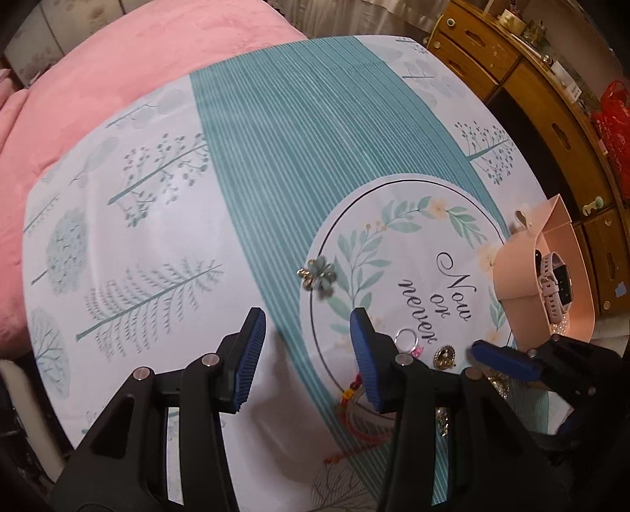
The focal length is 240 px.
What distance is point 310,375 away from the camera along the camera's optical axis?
13.9 centimetres

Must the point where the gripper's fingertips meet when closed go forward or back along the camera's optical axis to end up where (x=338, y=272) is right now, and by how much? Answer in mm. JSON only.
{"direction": "forward", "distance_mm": 27}

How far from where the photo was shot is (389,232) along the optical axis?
0.550ft

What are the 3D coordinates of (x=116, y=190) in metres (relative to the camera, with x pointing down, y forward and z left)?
(-0.053, 0.161, 0.172)

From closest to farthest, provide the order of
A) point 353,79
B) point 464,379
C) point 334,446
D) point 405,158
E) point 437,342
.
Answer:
point 464,379
point 334,446
point 437,342
point 405,158
point 353,79

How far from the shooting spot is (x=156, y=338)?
5.34 inches

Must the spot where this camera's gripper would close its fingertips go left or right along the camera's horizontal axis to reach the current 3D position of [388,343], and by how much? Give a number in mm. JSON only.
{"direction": "right", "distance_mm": 32}

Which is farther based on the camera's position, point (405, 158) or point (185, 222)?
point (405, 158)

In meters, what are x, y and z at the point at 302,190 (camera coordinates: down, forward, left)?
(-0.042, 0.171, 0.004)

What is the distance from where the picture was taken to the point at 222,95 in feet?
0.637

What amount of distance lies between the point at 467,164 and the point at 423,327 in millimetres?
166

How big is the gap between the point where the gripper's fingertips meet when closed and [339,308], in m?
0.029

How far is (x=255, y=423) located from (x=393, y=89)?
32.8cm

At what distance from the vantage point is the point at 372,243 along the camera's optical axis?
0.165 m

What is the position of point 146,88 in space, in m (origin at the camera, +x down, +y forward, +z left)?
(-0.197, 0.198, 0.200)

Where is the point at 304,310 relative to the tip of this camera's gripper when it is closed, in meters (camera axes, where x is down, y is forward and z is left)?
(0.004, 0.019, 0.003)

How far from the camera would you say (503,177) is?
0.651 ft

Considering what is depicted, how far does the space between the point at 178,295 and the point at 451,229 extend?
0.694 feet

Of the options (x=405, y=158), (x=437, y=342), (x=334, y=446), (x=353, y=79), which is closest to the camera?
(x=334, y=446)

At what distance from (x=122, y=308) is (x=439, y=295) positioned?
0.774ft

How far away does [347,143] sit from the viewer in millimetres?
186

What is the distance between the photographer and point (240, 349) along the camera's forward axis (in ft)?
0.282

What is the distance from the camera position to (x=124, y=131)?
17.9 centimetres

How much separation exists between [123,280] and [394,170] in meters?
0.230

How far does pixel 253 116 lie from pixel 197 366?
0.642 ft

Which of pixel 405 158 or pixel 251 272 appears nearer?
pixel 251 272

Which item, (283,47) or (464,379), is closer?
(464,379)
